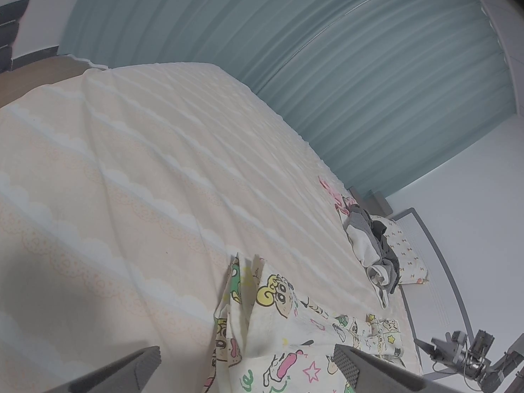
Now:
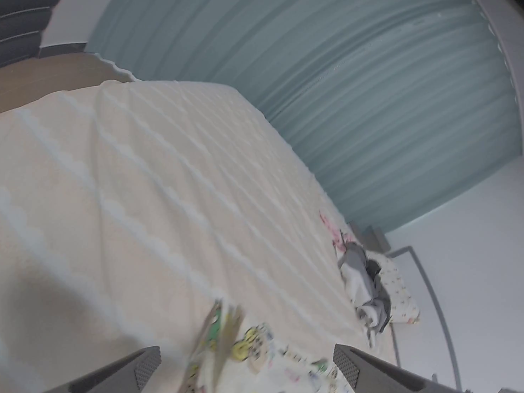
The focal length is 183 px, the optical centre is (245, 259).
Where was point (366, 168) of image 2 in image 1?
[360, 132]
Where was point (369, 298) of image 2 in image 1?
[378, 257]
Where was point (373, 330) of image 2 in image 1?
[385, 289]
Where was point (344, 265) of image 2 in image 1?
[350, 226]
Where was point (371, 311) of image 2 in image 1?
[381, 269]
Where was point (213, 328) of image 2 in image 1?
[234, 281]
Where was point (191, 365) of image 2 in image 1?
[217, 320]
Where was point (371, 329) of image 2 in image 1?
[383, 288]
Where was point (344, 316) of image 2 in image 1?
[355, 275]
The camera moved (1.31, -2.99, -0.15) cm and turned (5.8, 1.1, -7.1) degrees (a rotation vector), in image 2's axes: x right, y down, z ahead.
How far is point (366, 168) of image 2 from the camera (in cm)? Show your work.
Match in image 1: (360, 132)
Lens distortion: too large to triangulate
Depth by eye ≈ 129.1 cm
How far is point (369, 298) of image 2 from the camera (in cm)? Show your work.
Match in image 1: (378, 257)
Lens distortion: too large to triangulate
Depth by eye ≈ 57.9 cm
